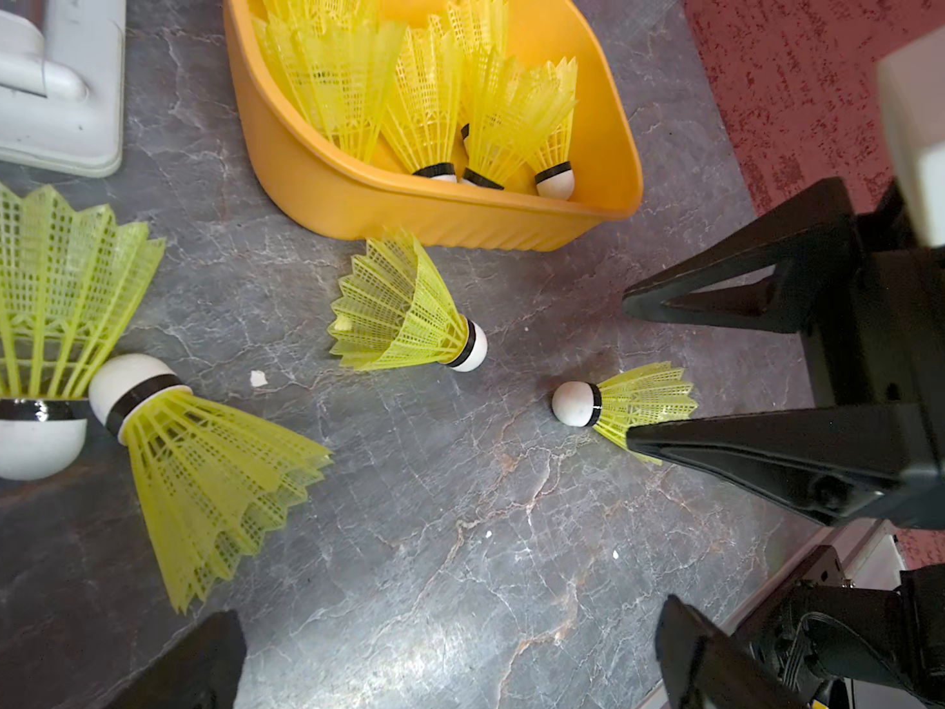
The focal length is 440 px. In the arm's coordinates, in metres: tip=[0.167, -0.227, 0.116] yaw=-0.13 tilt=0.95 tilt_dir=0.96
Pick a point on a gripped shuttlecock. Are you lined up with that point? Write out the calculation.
Gripped shuttlecock: at (33, 275)
Where the gripper would land if it went straight down: (311, 590)
Gap right in the image ≈ -0.099 m
Gap up in the image ≈ 0.083 m
Image right, in the arm's axes = (cos(yaw), sin(yaw)) = (cos(-0.13), sin(-0.13)) = (0.992, -0.130)
Image up, in the arm's axes = (-sin(yaw), cos(yaw)) = (0.130, 0.992)
Move = gap right · image right + gap up · image up = -0.099 · (0.992, -0.130) + 0.083 · (0.130, 0.992) = (-0.087, 0.095) m
New position = tip + move = (0.167, -0.227) + (-0.087, 0.095) = (0.080, -0.132) m
Distance to move = √((-0.087)² + 0.095²) = 0.129 m
Lined up (within 0.02 m)? 0.129 ≥ 0.02, so no
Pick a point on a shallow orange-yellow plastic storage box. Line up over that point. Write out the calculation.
Shallow orange-yellow plastic storage box: at (351, 200)
Where the gripper would land if it went straight down: (311, 590)
Gap right in the image ≈ -0.011 m (measured parallel to the ground, though from here the point appears right of the landing spot)
Gap up in the image ≈ 0.146 m
Image right, in the arm's axes = (cos(yaw), sin(yaw)) = (cos(-0.13), sin(-0.13)) = (0.992, -0.130)
Image up, in the arm's axes = (-sin(yaw), cos(yaw)) = (0.130, 0.992)
Move = gap right · image right + gap up · image up = -0.011 · (0.992, -0.130) + 0.146 · (0.130, 0.992) = (0.008, 0.146) m
New position = tip + move = (0.167, -0.227) + (0.008, 0.146) = (0.175, -0.081) m
Distance to move = √(0.008² + 0.146²) = 0.146 m
Lined up before moving (within 0.02 m)? 0.146 ≥ 0.02, so no
